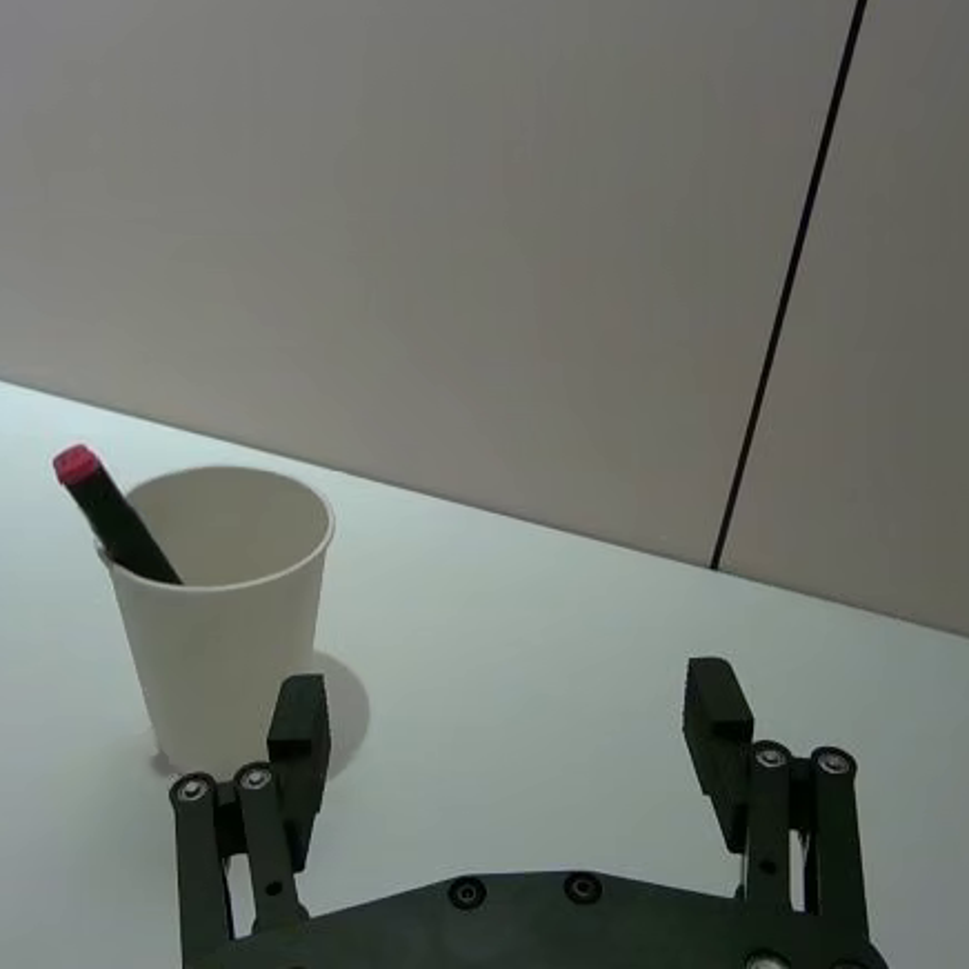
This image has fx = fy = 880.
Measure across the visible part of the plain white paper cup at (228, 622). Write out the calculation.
True size ≈ 7.4 cm
Endpoints: (119, 604), (312, 636)
Size in pixels = sqrt((312 - 119)^2 + (636 - 604)^2) = 196 px
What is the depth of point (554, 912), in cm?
10.1
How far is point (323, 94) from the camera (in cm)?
48.7
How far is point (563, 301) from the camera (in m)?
0.50
